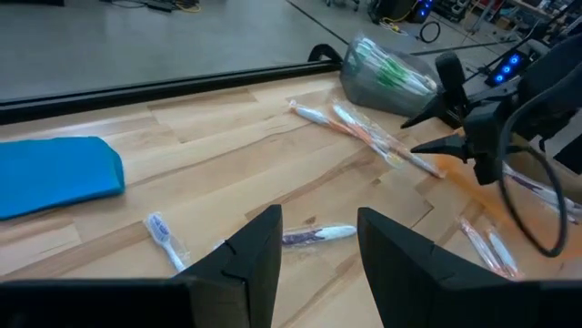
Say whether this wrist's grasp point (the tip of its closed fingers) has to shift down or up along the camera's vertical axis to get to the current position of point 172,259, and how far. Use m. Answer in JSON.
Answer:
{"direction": "down", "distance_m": 0.068}

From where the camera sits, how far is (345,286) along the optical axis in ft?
1.03

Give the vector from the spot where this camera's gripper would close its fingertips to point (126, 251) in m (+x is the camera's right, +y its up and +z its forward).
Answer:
(-0.164, -0.059, 0.161)

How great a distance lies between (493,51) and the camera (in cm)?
453.7

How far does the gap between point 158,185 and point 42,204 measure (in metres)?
0.10

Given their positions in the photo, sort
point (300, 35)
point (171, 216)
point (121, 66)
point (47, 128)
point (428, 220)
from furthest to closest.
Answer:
point (300, 35) → point (121, 66) → point (428, 220) → point (47, 128) → point (171, 216)

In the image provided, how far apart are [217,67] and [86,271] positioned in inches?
82.62

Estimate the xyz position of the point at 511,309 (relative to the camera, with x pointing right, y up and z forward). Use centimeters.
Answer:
(3.0, -2.0, 4.1)

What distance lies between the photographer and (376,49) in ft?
2.03

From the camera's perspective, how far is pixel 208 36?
2435 millimetres

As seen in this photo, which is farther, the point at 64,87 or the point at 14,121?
the point at 64,87

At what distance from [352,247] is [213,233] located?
162 mm

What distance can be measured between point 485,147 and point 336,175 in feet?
0.62

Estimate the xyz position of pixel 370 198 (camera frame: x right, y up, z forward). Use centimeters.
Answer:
(11.0, -4.5, 42.1)

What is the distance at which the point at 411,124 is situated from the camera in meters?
0.43

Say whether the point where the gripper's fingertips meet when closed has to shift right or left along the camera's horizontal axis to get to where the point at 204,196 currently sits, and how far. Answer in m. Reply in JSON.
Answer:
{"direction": "left", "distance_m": 0.113}

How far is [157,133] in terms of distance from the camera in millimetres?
383

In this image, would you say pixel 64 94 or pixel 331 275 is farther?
pixel 64 94

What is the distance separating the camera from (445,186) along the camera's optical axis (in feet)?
1.63

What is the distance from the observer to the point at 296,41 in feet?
9.50

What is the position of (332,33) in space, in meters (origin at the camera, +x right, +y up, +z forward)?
(0.442, 1.520, 3.348)

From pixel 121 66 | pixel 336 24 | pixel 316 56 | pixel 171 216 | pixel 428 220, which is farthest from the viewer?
pixel 336 24

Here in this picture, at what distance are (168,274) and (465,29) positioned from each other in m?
5.93

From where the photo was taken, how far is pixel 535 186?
489 mm

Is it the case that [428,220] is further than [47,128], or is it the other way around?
[428,220]

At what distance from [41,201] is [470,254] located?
0.50 meters

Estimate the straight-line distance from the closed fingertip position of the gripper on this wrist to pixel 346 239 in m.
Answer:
0.26
